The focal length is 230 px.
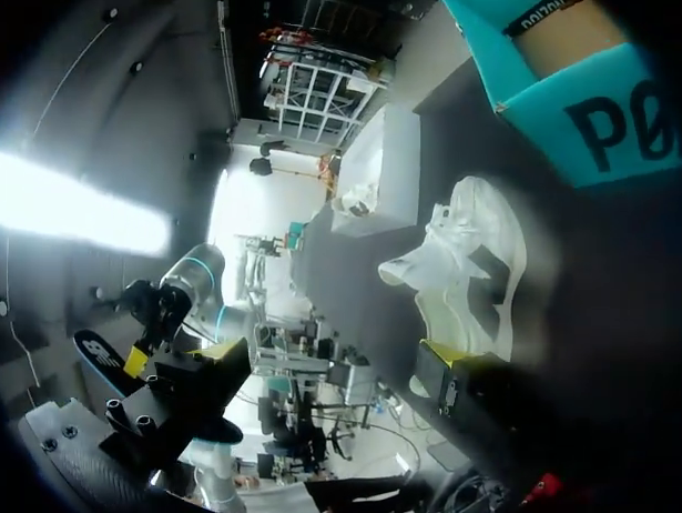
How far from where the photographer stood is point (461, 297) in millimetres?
214

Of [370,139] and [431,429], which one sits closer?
[370,139]

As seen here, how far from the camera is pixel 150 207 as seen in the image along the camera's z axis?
105.11 inches

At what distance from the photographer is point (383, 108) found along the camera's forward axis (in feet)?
1.57

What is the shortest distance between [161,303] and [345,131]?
495.2 centimetres

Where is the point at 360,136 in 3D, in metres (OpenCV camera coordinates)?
(0.061, -0.362, 0.639)

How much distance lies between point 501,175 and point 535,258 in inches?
5.05

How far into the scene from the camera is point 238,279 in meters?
1.59

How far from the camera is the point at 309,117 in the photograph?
14.650 ft

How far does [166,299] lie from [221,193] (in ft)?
15.85

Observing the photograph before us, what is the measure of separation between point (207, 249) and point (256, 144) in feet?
16.44

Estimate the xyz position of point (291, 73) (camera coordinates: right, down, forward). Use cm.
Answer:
(-69.7, -261.4, 254.9)

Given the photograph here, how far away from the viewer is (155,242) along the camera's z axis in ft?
9.79

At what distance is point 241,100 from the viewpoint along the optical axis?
4044mm

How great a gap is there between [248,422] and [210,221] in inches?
164.90

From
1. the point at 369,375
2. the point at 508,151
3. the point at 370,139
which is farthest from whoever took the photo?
the point at 369,375

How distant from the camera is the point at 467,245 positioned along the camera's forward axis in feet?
0.78

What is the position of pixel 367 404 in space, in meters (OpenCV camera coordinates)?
(0.262, 1.420, 1.919)

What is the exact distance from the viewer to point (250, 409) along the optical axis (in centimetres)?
372.2

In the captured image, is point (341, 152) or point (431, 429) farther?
point (341, 152)

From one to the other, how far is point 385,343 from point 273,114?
5.78 metres

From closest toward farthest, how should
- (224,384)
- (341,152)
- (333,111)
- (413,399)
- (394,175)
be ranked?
(224,384) < (413,399) < (394,175) < (333,111) < (341,152)

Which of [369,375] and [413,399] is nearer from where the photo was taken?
[413,399]
